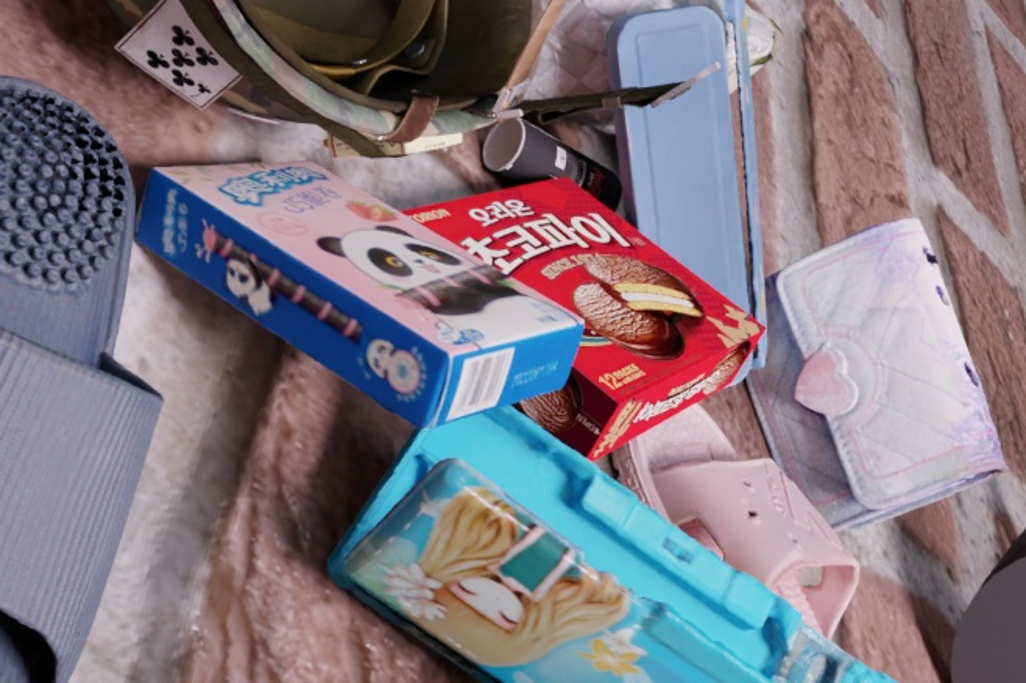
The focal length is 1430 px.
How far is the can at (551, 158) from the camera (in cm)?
76.7
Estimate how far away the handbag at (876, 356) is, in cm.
83.3
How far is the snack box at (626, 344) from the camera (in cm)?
66.5
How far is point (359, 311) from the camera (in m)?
0.525
